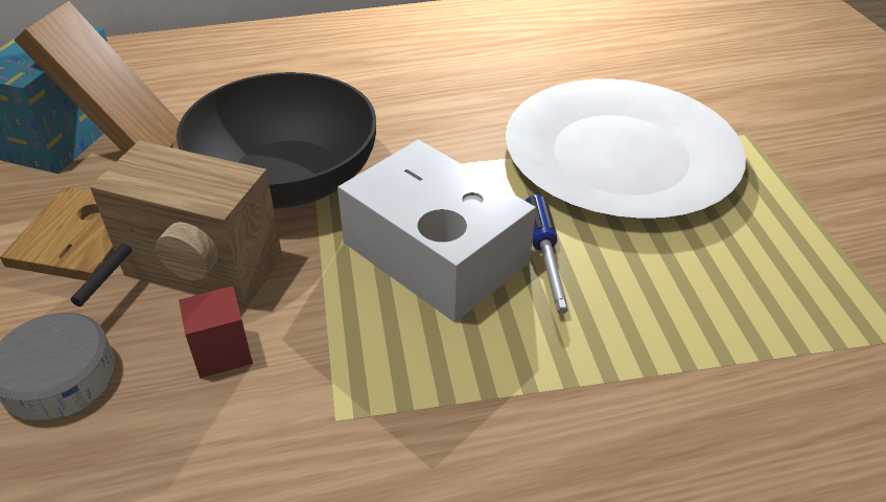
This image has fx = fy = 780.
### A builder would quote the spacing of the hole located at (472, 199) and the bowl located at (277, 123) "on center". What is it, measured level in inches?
8.6 inches

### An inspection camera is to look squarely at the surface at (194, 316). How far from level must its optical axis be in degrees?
90 degrees

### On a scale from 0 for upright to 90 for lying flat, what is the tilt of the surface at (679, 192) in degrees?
72 degrees

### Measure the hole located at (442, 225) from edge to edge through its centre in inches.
1.6 inches

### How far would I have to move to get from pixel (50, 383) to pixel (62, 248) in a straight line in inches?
7.0 inches

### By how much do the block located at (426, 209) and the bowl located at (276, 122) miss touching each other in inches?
0.9 inches

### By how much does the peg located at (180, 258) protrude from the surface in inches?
0.7 inches

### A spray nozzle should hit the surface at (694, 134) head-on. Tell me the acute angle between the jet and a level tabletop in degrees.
72 degrees

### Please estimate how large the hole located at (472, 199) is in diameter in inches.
0.7 inches

